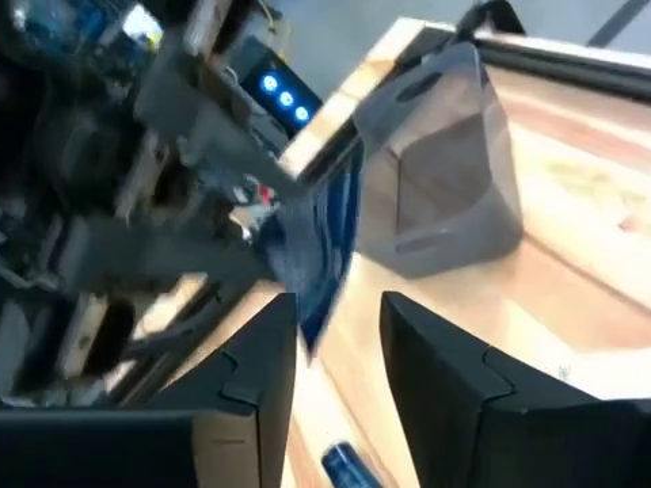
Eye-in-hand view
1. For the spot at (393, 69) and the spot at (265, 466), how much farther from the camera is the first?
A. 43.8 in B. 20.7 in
B
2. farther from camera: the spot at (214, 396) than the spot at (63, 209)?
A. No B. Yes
A
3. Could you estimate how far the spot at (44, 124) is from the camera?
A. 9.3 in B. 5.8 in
B
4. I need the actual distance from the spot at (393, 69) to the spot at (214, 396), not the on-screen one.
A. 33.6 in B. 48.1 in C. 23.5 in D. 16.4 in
C
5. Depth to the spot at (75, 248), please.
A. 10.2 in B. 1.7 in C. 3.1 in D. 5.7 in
D
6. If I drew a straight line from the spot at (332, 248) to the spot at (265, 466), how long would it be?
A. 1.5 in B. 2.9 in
B
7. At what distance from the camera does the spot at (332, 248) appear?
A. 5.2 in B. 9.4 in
A
